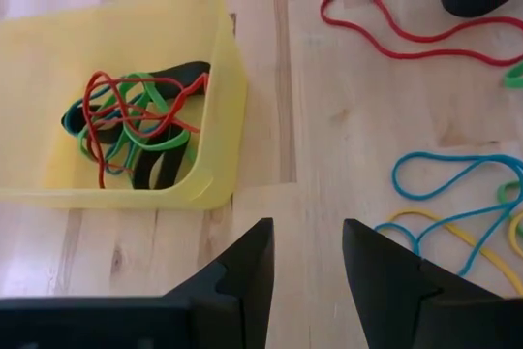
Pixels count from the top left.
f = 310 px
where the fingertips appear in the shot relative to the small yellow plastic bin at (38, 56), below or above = below
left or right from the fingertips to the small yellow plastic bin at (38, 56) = left
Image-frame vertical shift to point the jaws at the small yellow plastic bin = up
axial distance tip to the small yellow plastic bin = 6.2 inches
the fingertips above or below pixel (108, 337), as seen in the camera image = above
